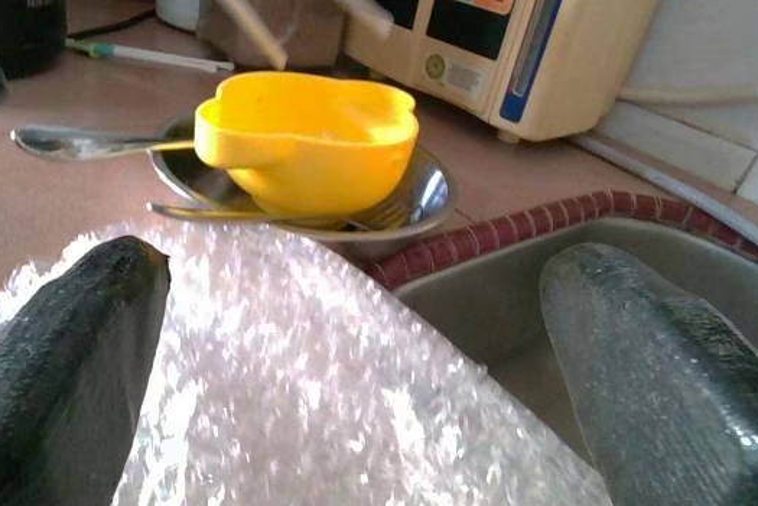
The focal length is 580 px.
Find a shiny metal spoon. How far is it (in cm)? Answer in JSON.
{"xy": [59, 142], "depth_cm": 26.2}
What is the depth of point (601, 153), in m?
0.482
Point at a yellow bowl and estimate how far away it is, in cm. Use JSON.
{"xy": [312, 145], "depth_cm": 26.0}
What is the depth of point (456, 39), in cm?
44.9
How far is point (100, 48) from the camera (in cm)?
49.4
